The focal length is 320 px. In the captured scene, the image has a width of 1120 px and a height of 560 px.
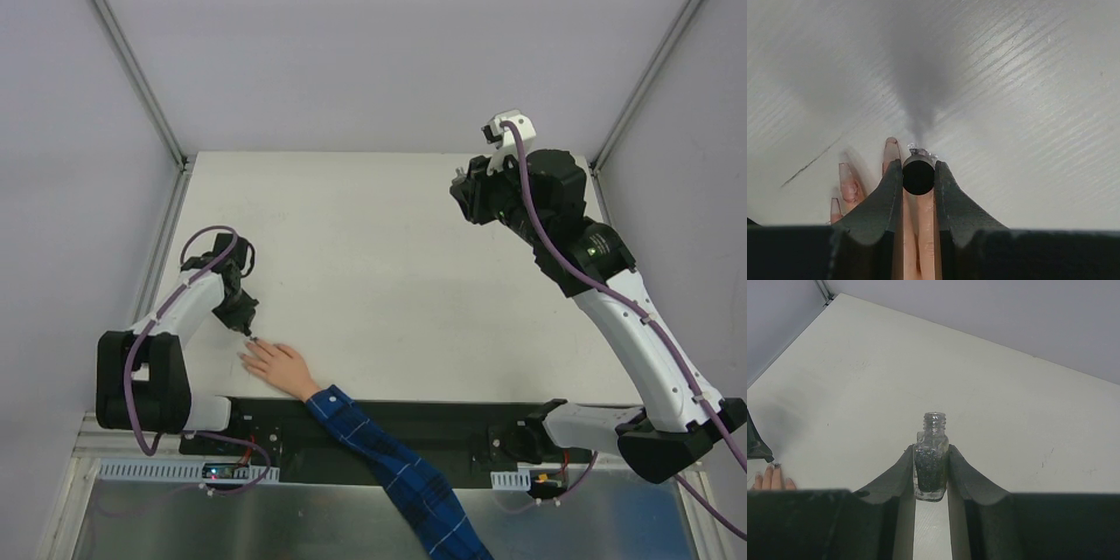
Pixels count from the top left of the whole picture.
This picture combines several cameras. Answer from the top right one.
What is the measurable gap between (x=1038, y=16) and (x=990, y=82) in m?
0.035

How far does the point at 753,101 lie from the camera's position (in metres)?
0.163

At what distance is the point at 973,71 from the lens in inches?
5.98

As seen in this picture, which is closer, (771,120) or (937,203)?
(937,203)

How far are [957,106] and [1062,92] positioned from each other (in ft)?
0.168

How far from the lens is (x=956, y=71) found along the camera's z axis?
0.152 m

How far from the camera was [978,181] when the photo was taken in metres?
0.190

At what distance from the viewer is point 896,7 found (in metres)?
0.136

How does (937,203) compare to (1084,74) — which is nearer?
(937,203)

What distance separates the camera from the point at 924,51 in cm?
14.7

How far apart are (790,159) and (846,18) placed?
3.55 inches

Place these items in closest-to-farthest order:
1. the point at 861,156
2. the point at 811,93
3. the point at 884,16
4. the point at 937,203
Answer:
the point at 937,203
the point at 884,16
the point at 811,93
the point at 861,156

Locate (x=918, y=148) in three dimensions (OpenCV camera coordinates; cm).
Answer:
(-0.8, 0.4, 17.7)

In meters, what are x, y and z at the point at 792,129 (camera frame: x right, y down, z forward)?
(-0.076, -0.006, 0.172)

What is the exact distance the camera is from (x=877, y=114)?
0.544 ft

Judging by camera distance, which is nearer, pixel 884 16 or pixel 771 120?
pixel 884 16

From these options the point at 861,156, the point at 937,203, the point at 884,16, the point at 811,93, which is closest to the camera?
the point at 937,203

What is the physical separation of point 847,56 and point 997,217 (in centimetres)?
13.2

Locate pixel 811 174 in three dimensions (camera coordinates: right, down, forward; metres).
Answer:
(-0.072, 0.020, 0.189)

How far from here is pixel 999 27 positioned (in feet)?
0.459

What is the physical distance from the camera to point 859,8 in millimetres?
136

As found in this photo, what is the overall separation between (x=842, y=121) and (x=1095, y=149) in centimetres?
13.7
